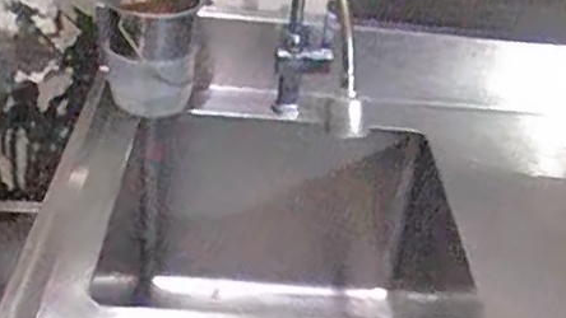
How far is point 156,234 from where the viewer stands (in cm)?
117.7

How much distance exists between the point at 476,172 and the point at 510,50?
233 mm

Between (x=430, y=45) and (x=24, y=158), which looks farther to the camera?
(x=24, y=158)

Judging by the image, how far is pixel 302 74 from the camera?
109.0cm

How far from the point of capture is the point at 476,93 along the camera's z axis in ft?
3.806

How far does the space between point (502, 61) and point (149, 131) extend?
51.4 centimetres

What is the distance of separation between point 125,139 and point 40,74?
0.179 meters

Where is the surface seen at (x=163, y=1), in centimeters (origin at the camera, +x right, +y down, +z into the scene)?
(-16.2, -21.4, 107.3)

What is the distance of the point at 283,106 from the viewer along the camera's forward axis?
111.3 centimetres

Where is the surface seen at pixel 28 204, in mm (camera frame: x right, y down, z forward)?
(-404, 72, 1266)

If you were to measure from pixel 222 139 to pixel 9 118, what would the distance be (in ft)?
1.151

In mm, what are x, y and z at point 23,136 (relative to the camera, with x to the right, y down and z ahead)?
(-404, -35, 1239)

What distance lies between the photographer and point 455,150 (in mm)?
1249

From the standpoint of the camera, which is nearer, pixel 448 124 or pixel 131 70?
pixel 131 70

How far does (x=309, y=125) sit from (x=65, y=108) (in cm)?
38.2

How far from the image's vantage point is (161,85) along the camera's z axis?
107.0 cm

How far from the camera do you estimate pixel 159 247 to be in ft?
3.871

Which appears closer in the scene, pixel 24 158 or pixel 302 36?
pixel 302 36

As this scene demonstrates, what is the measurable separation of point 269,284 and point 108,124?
1.098 feet

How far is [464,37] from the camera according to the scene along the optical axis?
109.0 centimetres

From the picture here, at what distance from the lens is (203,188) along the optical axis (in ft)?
3.759
